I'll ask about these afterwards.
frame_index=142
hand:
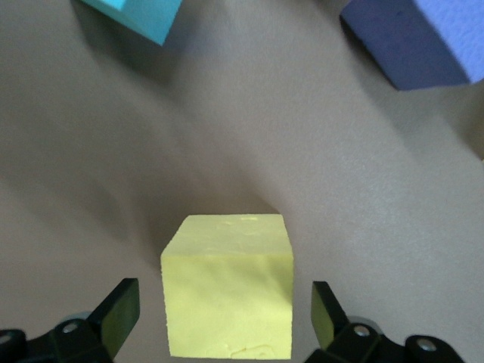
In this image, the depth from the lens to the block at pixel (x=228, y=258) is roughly 0.14 m.
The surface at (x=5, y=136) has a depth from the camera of 0.18 m.
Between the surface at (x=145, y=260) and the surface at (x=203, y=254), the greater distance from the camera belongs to the surface at (x=145, y=260).
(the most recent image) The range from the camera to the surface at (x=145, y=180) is 0.19 m.
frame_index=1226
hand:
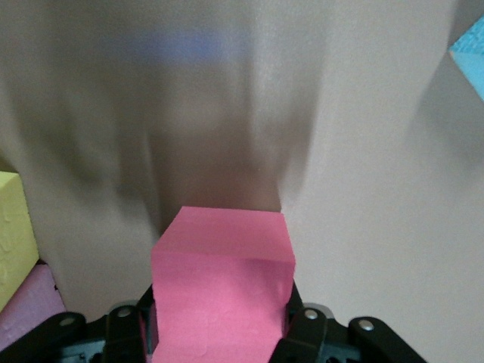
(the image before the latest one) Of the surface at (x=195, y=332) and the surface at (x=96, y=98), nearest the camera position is the surface at (x=195, y=332).
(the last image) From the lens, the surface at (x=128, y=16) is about 0.12 m away.
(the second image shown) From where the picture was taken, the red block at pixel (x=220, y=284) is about 0.12 m away.
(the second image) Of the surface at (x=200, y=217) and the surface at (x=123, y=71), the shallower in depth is the surface at (x=123, y=71).
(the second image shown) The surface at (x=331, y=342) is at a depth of 0.10 m.
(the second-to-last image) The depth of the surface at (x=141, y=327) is 0.21 m.
